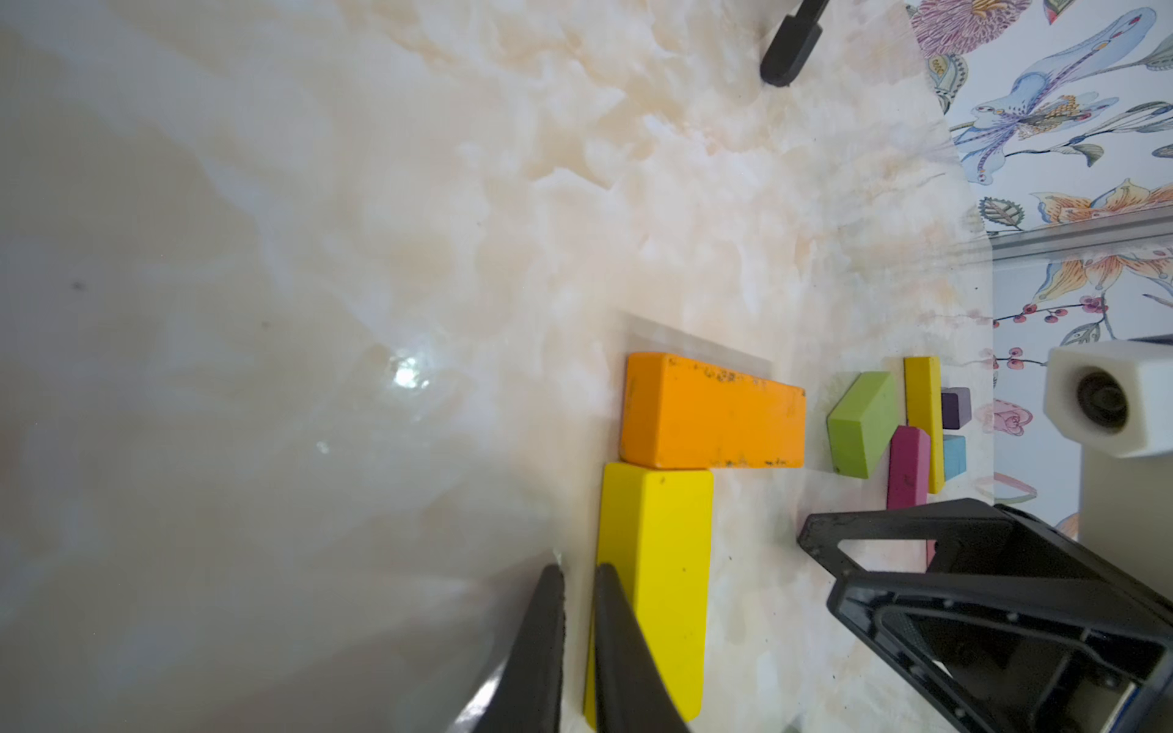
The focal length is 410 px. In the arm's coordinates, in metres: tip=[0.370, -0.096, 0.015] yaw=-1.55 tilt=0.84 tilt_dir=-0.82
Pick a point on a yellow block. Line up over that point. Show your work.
Yellow block: pixel (654, 570)
Spot straight below the gripper: (564, 579)
Offset right in the picture: about 0.015 m
Offset up in the picture: about 0.003 m
Picture right, in the arm's axes = (cos(yaw), sin(yaw)) = (cos(-1.55), sin(-1.55)) = (0.021, -1.000)
Picture up, in the arm's axes = (-sin(yaw), cos(yaw)) = (1.000, 0.021)
Move = offset right * picture right + offset up * picture up = 0.015 * (0.021, -1.000) + 0.003 * (1.000, 0.021) = (0.003, -0.015) m
Target = tip + move = (0.370, -0.096) + (0.003, -0.015) = (0.373, -0.111) m
Distance to move = sqrt(0.003^2 + (-0.015)^2) = 0.015 m
Lined up before moving (within 0.02 m)? 0.015 < 0.02, so yes
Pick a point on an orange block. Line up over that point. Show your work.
Orange block: pixel (711, 412)
Spot straight below the gripper: (564, 579)
Offset right in the picture: about 0.042 m
Offset up in the picture: about 0.037 m
Picture right, in the arm's axes = (cos(yaw), sin(yaw)) = (cos(-1.55), sin(-1.55)) = (0.021, -1.000)
Picture up, in the arm's axes = (-sin(yaw), cos(yaw)) = (1.000, 0.021)
Move = offset right * picture right + offset up * picture up = 0.042 * (0.021, -1.000) + 0.037 * (1.000, 0.021) = (0.038, -0.041) m
Target = tip + move = (0.370, -0.096) + (0.038, -0.041) = (0.408, -0.137) m
Distance to move = sqrt(0.038^2 + (-0.041)^2) = 0.056 m
Lined up before moving (within 0.02 m)? 0.056 >= 0.02, so no
